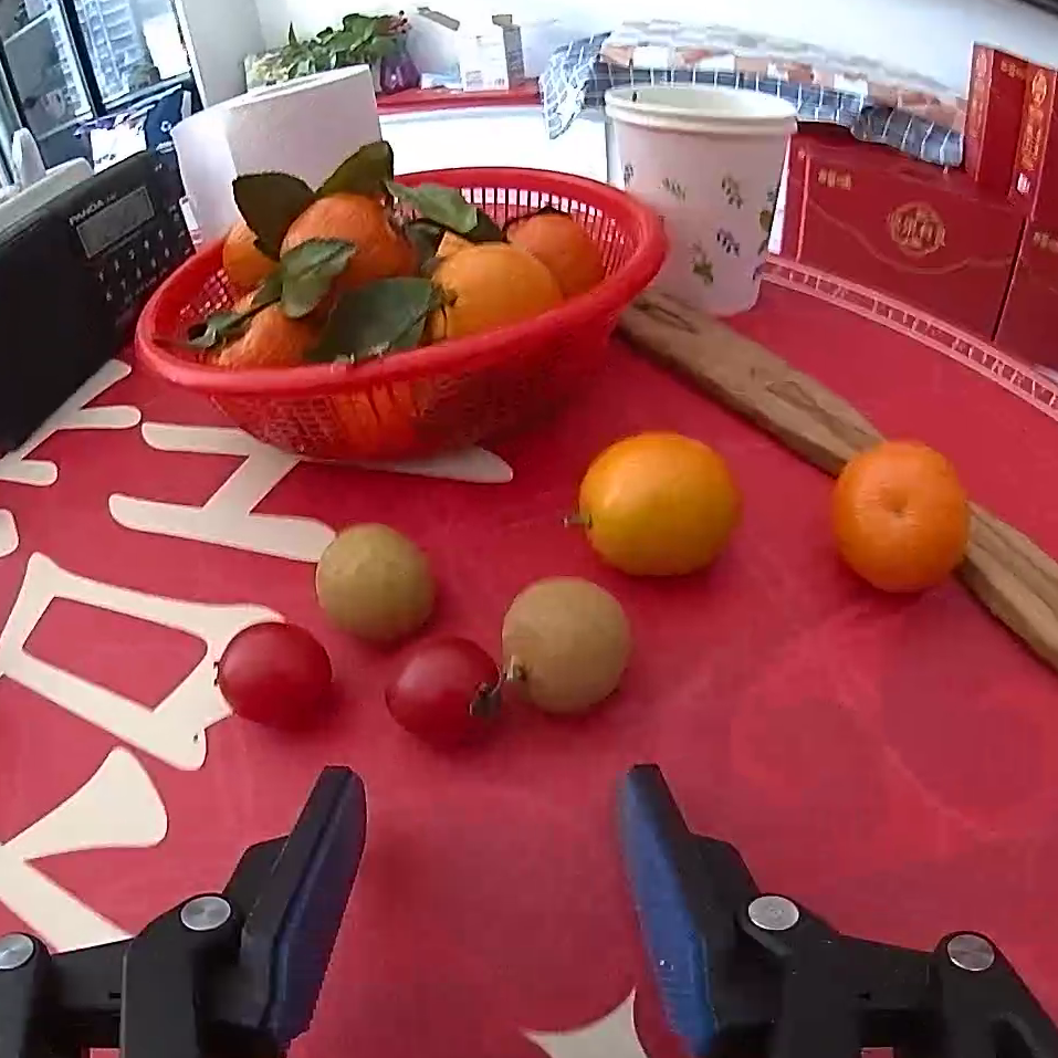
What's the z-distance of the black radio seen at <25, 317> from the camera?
Around 22.4 cm.

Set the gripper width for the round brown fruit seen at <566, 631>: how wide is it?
Around 2.4 cm.

